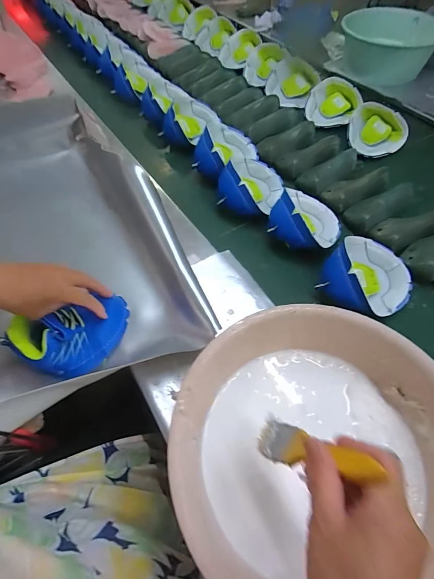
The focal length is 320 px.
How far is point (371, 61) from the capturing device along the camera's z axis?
1.082m

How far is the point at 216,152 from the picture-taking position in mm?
740

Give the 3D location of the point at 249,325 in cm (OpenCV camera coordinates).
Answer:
(4.0, 4.4, 39.6)

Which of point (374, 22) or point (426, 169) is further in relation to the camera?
point (374, 22)

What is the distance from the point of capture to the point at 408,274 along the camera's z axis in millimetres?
614

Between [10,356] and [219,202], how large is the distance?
476mm

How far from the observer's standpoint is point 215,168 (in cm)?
75.5

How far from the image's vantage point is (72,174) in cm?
71.8

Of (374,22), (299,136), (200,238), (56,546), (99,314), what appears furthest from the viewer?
(374,22)

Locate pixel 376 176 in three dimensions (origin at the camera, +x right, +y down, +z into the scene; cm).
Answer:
(36.3, -25.6, 73.4)

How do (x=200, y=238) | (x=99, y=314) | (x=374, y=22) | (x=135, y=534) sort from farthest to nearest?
1. (x=374, y=22)
2. (x=200, y=238)
3. (x=99, y=314)
4. (x=135, y=534)

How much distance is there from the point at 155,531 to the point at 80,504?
10.2 cm

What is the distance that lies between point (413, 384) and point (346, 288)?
0.698 ft

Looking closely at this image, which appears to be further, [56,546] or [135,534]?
[135,534]

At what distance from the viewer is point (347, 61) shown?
3.638 feet

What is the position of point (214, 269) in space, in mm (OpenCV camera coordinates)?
(-4, -37, 603)

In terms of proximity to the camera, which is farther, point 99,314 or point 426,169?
point 426,169

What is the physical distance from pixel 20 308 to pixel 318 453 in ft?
1.238

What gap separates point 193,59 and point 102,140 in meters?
0.660

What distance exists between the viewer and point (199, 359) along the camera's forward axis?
36.8 centimetres

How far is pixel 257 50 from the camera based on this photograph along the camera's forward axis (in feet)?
3.625

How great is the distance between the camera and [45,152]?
0.759 meters

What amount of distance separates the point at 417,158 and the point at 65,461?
102.9 centimetres
